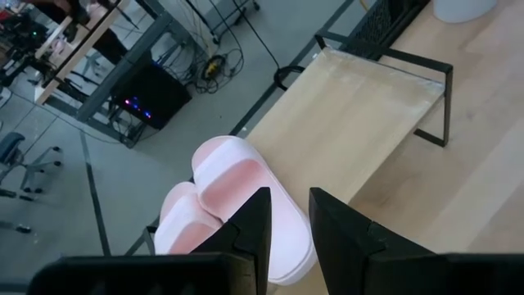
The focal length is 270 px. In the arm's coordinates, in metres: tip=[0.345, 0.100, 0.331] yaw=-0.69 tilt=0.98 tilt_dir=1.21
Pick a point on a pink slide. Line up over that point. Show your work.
Pink slide: at (188, 225)
Going straight down, the gripper lands at: (380, 278)
Offset right in the picture ≈ -0.191 m
Offset up in the picture ≈ 0.051 m
Picture right, in the arm's axes = (cos(yaw), sin(yaw)) = (cos(-0.69), sin(-0.69)) = (0.771, -0.637)
Picture up, in the arm's axes = (-sin(yaw), cos(yaw)) = (0.637, 0.771)
Move = offset right × picture right + offset up × picture up = -0.191 × (0.771, -0.637) + 0.051 × (0.637, 0.771) = (-0.115, 0.161) m
Goal = tip + move = (0.345, 0.100) + (-0.115, 0.161) = (0.230, 0.261) m
Length of the move = √((-0.115)² + 0.161²) = 0.198 m
Lined up already (within 0.02 m)? 0.198 ≥ 0.02, so no
